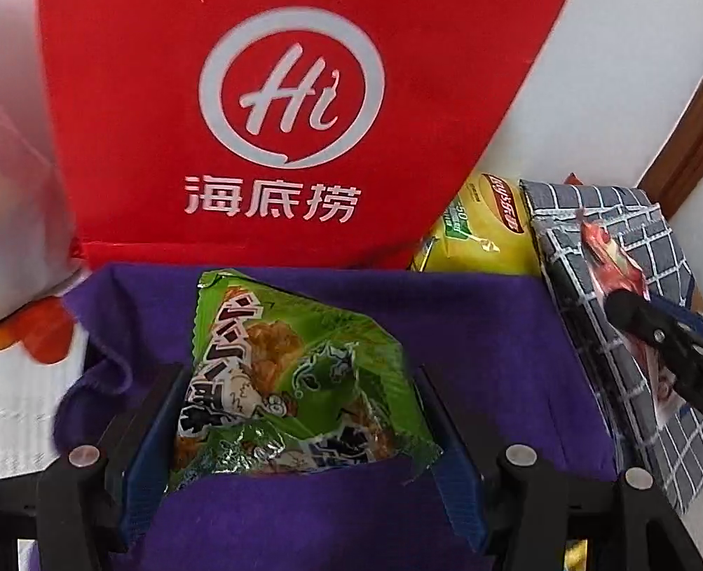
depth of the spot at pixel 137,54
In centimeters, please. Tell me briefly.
The spot at pixel 137,54 appears at a camera distance of 14.0 cm.

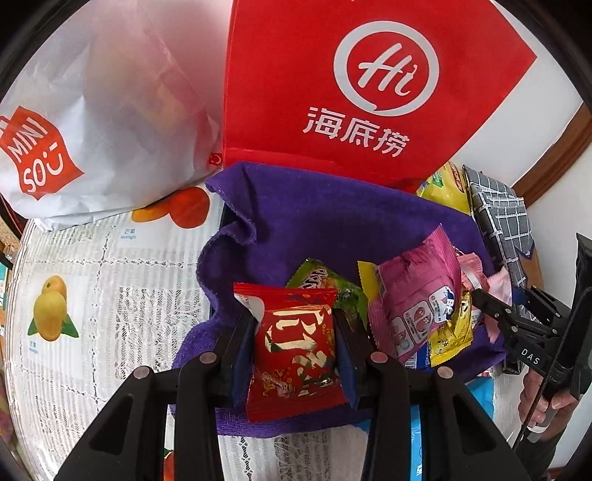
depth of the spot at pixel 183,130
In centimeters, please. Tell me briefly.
The spot at pixel 183,130 appears at a camera distance of 15.7 cm.

